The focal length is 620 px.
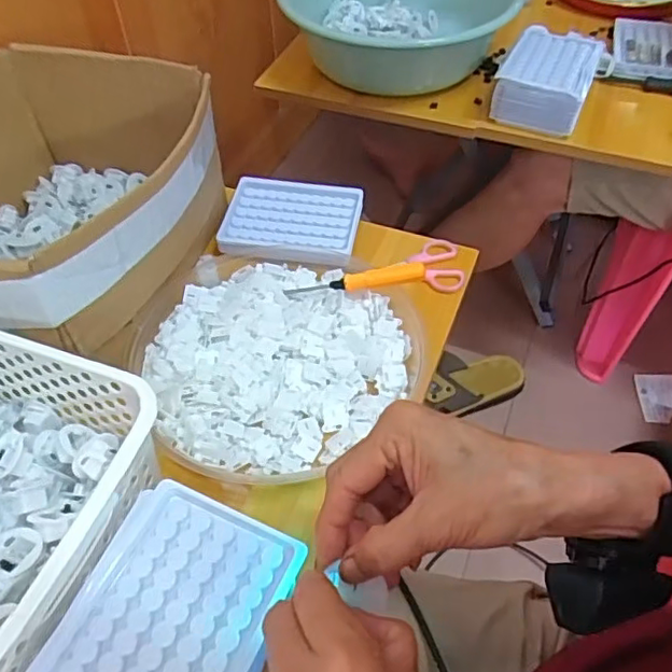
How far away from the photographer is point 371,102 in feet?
2.549

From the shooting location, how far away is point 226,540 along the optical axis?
1.152 ft

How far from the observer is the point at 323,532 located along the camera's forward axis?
0.287 m

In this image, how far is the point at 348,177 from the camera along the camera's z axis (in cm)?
145.5

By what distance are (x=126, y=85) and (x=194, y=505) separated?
418 mm

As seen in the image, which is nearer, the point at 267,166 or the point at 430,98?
the point at 430,98

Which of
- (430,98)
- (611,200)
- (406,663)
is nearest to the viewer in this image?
(406,663)

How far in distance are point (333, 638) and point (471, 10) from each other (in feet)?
2.996

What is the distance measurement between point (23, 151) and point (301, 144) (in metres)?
0.832

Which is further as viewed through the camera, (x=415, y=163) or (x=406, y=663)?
(x=415, y=163)

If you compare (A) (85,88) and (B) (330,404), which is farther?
(A) (85,88)

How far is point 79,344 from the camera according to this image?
452 mm

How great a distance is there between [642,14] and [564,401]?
605 mm

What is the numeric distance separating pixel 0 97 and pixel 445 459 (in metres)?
0.559

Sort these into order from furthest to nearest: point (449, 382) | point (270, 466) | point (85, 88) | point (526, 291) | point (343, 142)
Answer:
point (343, 142), point (526, 291), point (449, 382), point (85, 88), point (270, 466)

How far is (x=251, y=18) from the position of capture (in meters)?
1.096

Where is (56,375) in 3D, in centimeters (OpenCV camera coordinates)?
(-18.5, 2.6, 41.4)

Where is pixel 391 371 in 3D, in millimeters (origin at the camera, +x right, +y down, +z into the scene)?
(45, 28, 503)

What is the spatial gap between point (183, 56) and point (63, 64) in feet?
1.949

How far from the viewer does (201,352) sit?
1.678 feet

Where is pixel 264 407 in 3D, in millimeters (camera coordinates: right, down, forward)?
(-56, 56, 489)

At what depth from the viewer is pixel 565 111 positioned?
2.288 feet

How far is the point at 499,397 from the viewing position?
1058 millimetres
